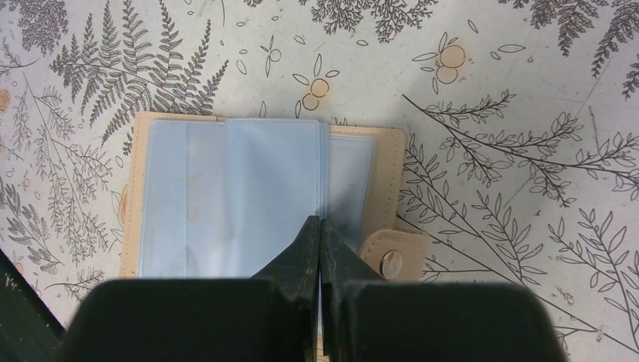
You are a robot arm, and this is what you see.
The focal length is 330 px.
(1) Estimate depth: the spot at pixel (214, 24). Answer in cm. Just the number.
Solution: 18.2
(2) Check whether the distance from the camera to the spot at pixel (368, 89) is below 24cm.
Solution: Yes.
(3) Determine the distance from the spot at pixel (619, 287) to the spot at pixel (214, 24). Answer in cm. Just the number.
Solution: 22.1
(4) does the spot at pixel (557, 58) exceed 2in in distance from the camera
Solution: Yes.
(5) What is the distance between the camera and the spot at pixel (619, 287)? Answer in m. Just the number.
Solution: 0.117
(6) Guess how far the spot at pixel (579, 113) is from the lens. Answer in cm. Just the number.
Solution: 12.1
